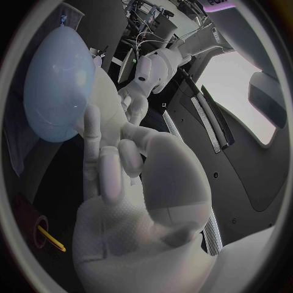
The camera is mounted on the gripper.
What's the distance to pixel (213, 134) from the camera position?
Answer:
395 mm
Tell me the distance from the viewpoint to pixel (196, 104).
Answer:
482 mm
Find the real distance, not the image one, between pixel (217, 145) and pixel (200, 93).
Answer:
305 mm
